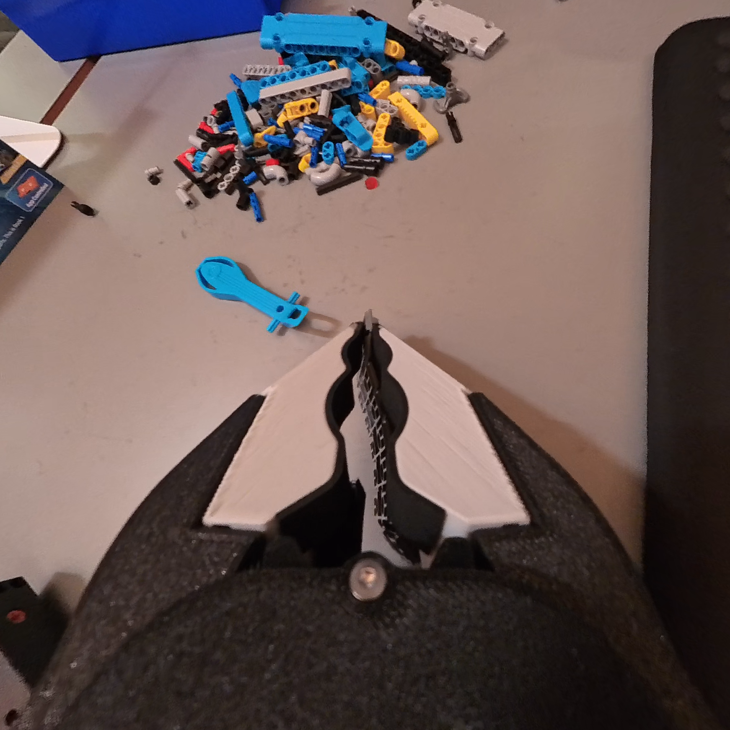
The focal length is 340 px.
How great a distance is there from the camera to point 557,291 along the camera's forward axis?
17.1 centimetres

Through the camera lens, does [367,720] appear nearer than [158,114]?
Yes

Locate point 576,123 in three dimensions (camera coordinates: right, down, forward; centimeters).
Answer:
(13.0, -14.9, 20.2)

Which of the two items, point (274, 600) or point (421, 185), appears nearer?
point (274, 600)

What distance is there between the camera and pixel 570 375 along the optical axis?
0.513ft

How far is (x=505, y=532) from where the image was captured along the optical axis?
62 millimetres

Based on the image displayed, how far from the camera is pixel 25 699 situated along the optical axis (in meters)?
0.132

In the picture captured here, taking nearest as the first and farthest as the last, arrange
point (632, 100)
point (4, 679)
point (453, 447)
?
point (453, 447) < point (4, 679) < point (632, 100)

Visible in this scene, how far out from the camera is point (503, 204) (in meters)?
0.194

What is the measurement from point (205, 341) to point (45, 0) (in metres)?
0.392

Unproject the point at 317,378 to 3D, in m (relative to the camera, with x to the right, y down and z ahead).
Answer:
(-0.014, 0.004, 0.101)

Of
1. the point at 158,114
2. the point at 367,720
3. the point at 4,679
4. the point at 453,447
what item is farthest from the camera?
the point at 158,114

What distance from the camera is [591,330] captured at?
161 mm

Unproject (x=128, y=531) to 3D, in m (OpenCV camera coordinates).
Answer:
(-0.043, 0.031, 0.064)

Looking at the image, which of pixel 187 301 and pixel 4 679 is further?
pixel 187 301

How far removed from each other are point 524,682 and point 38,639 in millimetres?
209

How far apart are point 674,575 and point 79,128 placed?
51.8cm

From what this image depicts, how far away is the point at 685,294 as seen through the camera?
0.144 m

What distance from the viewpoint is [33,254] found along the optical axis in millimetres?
270

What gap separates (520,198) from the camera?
0.194 m

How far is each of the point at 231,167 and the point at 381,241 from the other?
0.451 ft

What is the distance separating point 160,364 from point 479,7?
1.160 ft

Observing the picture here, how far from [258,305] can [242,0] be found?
297 millimetres
